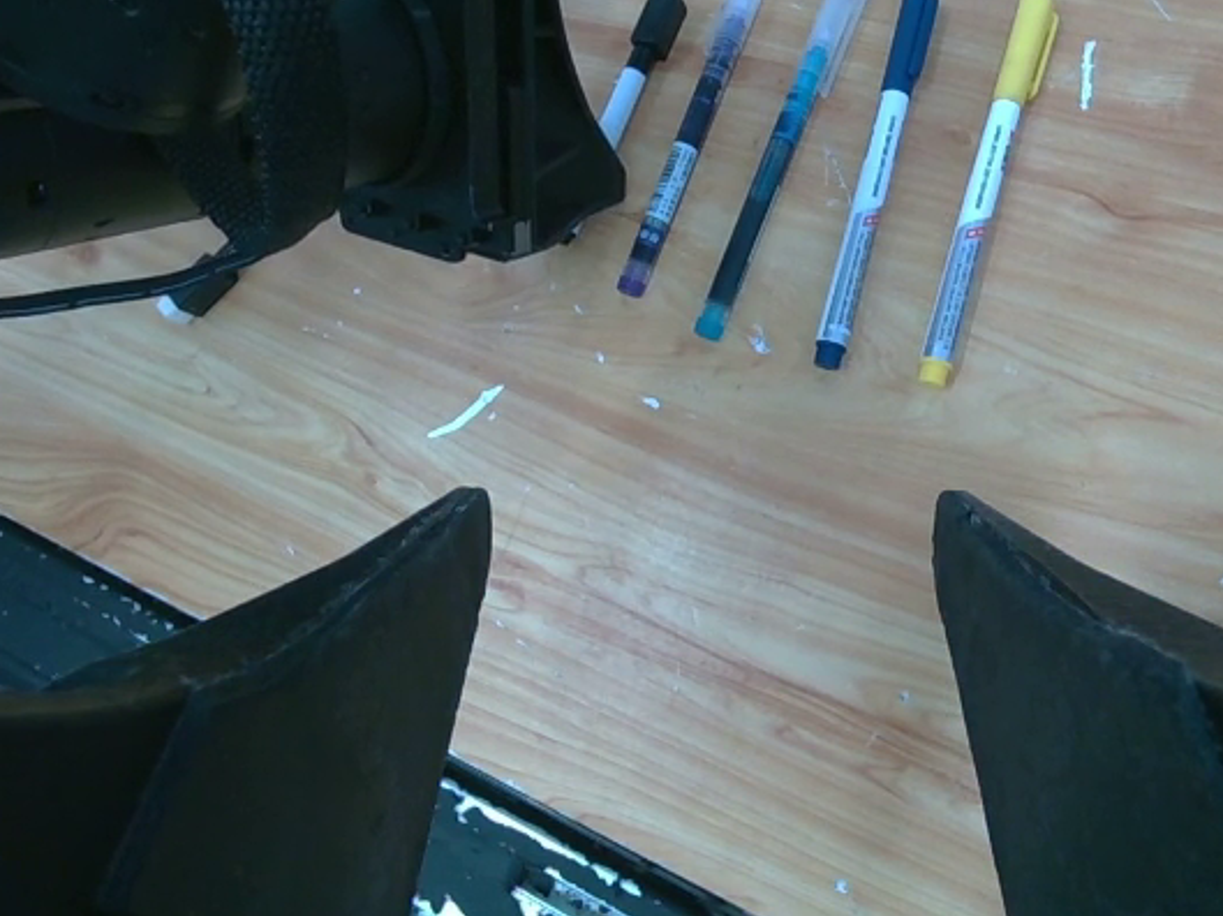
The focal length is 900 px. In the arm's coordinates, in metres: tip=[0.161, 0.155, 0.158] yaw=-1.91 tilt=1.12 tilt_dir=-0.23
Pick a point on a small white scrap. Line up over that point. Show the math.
Small white scrap: pixel (488, 396)
Where the gripper would land: (800, 560)
Error right in the image ≈ -0.114 m
Error up in the image ≈ 0.061 m
Image right, in the arm's axes = (cos(yaw), sin(yaw)) = (cos(-1.91), sin(-1.91)) = (-0.333, -0.943)
Image up, in the arm's axes = (-sin(yaw), cos(yaw)) = (0.943, -0.333)
Move = error right · image right + error up · image up = -0.114 · (-0.333, -0.943) + 0.061 · (0.943, -0.333) = (0.095, 0.087) m
New position = tip + move = (0.161, 0.155) + (0.095, 0.087) = (0.256, 0.242) m
Distance to move = √(0.095² + 0.087²) = 0.129 m
Already lined up (within 0.02 m)? 0.129 ≥ 0.02, so no
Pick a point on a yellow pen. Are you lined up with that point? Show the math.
Yellow pen: pixel (1034, 28)
Where the gripper would land: (800, 560)
Error right in the image ≈ 0.085 m
Error up in the image ≈ 0.175 m
Image right, in the arm's axes = (cos(yaw), sin(yaw)) = (cos(-1.91), sin(-1.91)) = (-0.333, -0.943)
Image up, in the arm's axes = (-sin(yaw), cos(yaw)) = (0.943, -0.333)
Move = error right · image right + error up · image up = 0.085 · (-0.333, -0.943) + 0.175 · (0.943, -0.333) = (0.137, -0.138) m
New position = tip + move = (0.161, 0.155) + (0.137, -0.138) = (0.298, 0.017) m
Distance to move = √(0.137² + (-0.138)²) = 0.194 m
Lined up (within 0.02 m)? 0.194 ≥ 0.02, so no
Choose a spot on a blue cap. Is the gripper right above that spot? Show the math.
Blue cap: pixel (921, 5)
Where the gripper would land: (800, 560)
Error right in the image ≈ 0.049 m
Error up in the image ≈ 0.190 m
Image right, in the arm's axes = (cos(yaw), sin(yaw)) = (cos(-1.91), sin(-1.91)) = (-0.333, -0.943)
Image up, in the arm's axes = (-sin(yaw), cos(yaw)) = (0.943, -0.333)
Move = error right · image right + error up · image up = 0.049 · (-0.333, -0.943) + 0.190 · (0.943, -0.333) = (0.163, -0.109) m
New position = tip + move = (0.161, 0.155) + (0.163, -0.109) = (0.324, 0.046) m
Distance to move = √(0.163² + (-0.109)²) = 0.196 m
Lined up (within 0.02 m)? 0.196 ≥ 0.02, so no
